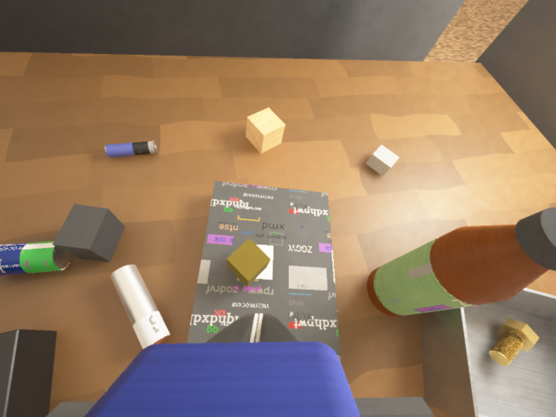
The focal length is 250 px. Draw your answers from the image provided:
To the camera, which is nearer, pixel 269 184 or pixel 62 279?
pixel 62 279

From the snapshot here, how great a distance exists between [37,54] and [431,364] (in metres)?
0.596

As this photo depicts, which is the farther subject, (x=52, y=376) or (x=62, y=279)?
(x=62, y=279)

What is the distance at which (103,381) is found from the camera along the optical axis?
19.7 centimetres

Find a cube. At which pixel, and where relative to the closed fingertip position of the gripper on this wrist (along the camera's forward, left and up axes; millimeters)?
(248, 262), offset (83, 15, 10)

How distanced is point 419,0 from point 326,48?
8.28 inches

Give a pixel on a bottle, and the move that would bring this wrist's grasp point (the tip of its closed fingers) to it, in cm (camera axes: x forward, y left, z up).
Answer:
[466,267], offset (3.1, -12.6, 1.8)

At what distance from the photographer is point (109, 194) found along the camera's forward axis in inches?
10.52

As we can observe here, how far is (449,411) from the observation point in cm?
19.8

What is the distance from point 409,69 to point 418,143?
19.1 centimetres

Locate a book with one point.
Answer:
(289, 270)

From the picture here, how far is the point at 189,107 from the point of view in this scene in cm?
34.1

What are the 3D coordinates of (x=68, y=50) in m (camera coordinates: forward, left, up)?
(0.485, 0.405, 0.305)

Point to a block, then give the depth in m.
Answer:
(89,233), 0.208 m

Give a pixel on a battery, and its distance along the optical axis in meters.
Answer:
[139, 306], 0.206 meters

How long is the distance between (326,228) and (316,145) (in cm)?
13.6

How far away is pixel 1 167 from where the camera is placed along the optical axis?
0.860ft

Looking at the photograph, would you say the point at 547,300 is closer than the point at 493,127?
Yes

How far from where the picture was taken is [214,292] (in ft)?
0.710

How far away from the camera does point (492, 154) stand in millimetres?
397

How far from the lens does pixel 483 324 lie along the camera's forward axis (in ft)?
0.864

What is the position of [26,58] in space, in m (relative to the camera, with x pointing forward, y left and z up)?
(0.336, 0.336, 0.201)
